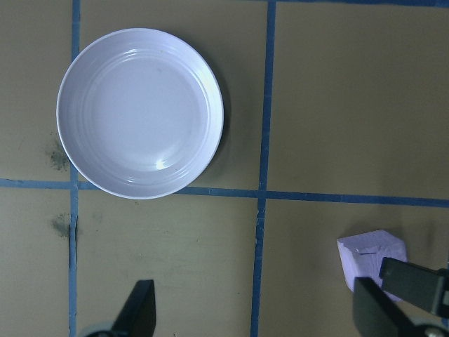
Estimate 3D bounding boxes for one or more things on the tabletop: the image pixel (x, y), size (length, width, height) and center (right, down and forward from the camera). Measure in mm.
- white plate: [139, 114], [194, 194, 24], [-101, -64, 397] mm

